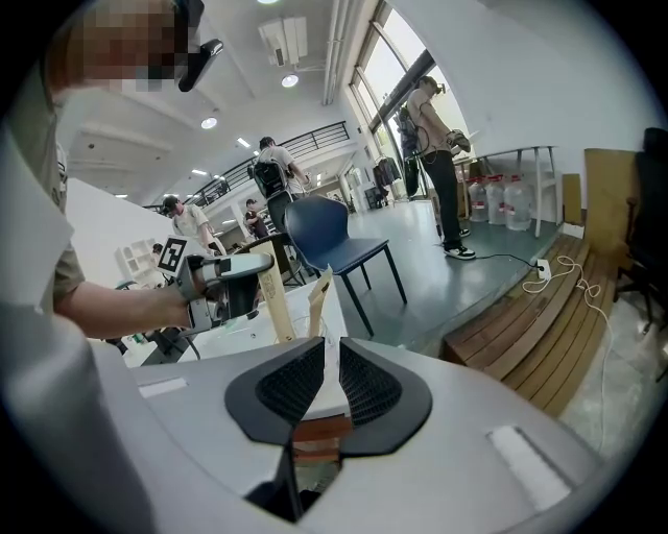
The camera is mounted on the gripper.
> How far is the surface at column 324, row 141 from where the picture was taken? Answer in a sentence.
From the viewpoint of this photo, the surface at column 324, row 141 is 4.95 m away.
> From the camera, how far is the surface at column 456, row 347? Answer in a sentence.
The depth at the surface at column 456, row 347 is 0.61 m.
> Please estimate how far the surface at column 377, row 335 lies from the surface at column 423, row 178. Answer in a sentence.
The distance separating the surface at column 377, row 335 and the surface at column 423, row 178 is roughly 3.75 m.
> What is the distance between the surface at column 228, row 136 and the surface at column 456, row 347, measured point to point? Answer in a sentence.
Measured point to point, the surface at column 228, row 136 and the surface at column 456, row 347 are 8.13 m apart.
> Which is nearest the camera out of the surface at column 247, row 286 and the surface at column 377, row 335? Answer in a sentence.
The nearer to the camera, of the surface at column 247, row 286 and the surface at column 377, row 335, is the surface at column 247, row 286.
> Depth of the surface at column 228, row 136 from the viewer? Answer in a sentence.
Along the camera's viewing axis, the surface at column 228, row 136 is 4.46 m out.
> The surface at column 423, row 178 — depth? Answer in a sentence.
The distance between the lens and the surface at column 423, row 178 is 3.12 m.
